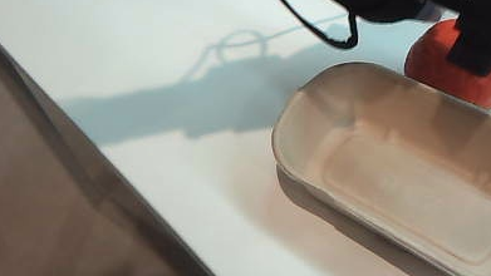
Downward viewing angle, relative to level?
~53°
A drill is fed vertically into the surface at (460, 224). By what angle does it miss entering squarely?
~1°
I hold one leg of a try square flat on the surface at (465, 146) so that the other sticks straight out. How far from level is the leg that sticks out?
~17°
